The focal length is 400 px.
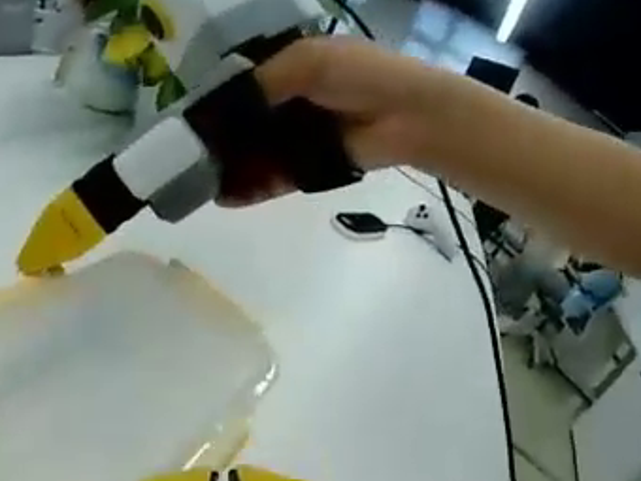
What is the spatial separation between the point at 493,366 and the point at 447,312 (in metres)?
0.100

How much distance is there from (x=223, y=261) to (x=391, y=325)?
18.9cm

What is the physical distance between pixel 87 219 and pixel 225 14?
98mm

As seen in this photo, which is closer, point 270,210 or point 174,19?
point 174,19

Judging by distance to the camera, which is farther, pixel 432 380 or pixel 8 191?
pixel 432 380

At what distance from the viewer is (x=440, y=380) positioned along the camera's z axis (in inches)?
14.81

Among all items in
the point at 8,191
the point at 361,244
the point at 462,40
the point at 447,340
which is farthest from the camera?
the point at 462,40

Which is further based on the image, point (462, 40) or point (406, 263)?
point (462, 40)

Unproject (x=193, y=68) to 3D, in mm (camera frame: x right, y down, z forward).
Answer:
(-57, -85, 173)

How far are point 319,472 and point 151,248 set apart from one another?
23.0 centimetres

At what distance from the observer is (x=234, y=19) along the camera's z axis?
141mm

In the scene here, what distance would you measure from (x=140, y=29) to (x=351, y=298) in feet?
1.226

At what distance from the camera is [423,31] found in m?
4.098

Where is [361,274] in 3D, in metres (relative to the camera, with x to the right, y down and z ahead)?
(0.050, 0.040, 0.483)

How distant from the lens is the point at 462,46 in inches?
159.59

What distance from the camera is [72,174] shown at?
1.190ft

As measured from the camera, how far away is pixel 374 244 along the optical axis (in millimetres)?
588

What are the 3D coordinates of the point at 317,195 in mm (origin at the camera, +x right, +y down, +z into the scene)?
(-4, -74, 655)

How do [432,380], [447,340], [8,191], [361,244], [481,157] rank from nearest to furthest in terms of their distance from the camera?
[481,157], [8,191], [432,380], [447,340], [361,244]

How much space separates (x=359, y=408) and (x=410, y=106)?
22.1cm

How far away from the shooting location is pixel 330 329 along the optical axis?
355mm

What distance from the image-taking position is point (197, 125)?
0.450ft

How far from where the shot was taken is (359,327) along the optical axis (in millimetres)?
382
